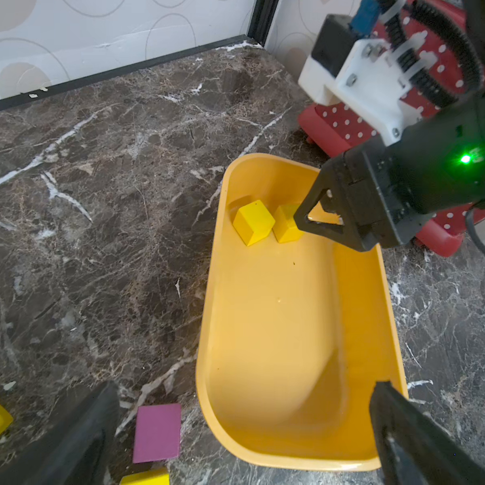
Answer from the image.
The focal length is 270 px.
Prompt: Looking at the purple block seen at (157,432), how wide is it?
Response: 3.0 cm

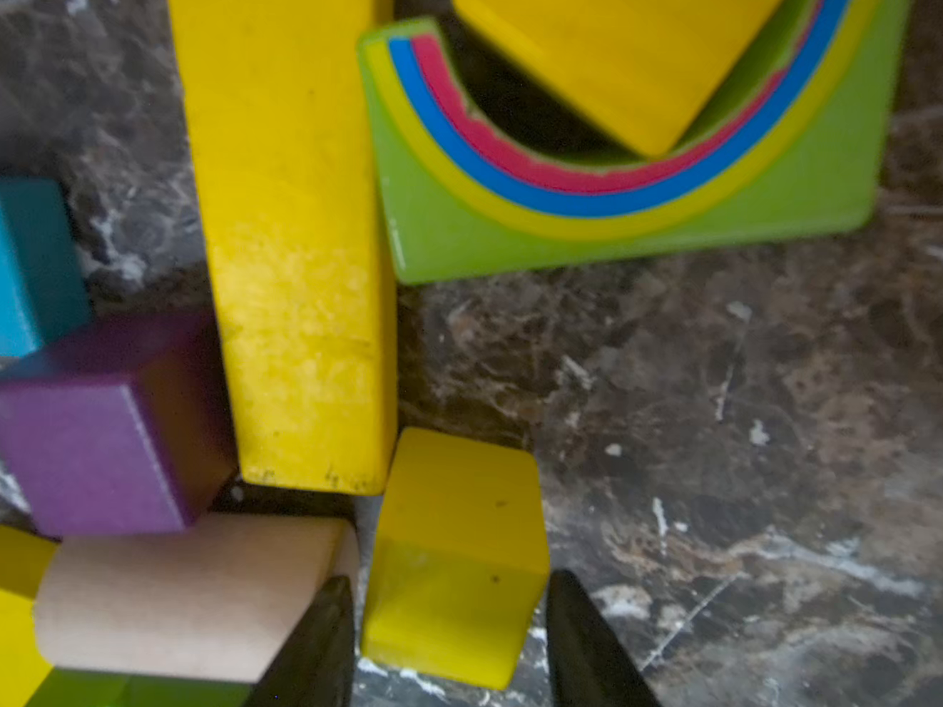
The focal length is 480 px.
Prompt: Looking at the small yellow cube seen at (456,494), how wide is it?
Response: 3.0 cm

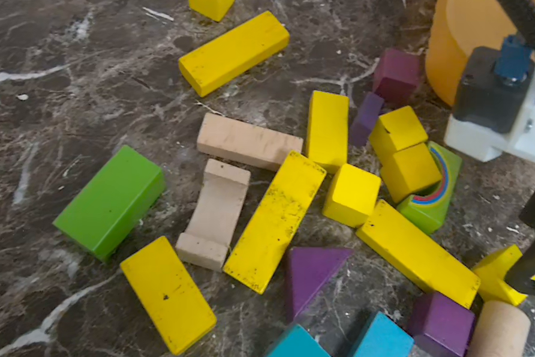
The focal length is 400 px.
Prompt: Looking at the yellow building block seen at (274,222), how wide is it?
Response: 3.0 cm

